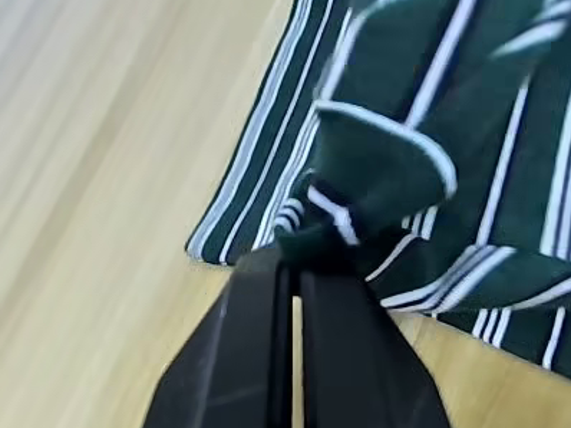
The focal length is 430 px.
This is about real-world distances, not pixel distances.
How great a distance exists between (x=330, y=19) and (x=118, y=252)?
19.4 centimetres

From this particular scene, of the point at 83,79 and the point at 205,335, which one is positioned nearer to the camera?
the point at 205,335

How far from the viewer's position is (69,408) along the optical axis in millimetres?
246

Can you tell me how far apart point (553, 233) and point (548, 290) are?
0.059 feet

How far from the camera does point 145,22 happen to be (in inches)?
14.50

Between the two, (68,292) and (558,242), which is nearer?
(558,242)

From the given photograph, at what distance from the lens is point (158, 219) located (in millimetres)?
268

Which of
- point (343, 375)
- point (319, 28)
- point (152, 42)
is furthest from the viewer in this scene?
point (152, 42)

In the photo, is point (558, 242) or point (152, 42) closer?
point (558, 242)

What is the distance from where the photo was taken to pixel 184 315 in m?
0.229

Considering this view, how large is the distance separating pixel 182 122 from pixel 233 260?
11.7 cm

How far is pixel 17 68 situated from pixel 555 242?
1.804ft

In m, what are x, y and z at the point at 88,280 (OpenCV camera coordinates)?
(-0.128, 0.043, 0.280)

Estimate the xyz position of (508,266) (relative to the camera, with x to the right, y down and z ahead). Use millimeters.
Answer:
(70, 16, 138)

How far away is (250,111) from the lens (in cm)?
26.0

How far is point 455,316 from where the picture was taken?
0.150 m

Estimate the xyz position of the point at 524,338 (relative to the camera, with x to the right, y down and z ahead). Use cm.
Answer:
(7.8, 4.1, 14.5)

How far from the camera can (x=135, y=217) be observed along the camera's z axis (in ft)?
0.921

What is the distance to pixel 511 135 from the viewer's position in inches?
6.06

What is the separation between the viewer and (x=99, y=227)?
0.973 feet

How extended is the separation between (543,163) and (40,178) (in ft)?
1.196

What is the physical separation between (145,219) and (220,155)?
6.4 centimetres

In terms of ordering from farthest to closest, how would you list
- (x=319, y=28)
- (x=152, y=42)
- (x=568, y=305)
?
(x=152, y=42), (x=319, y=28), (x=568, y=305)
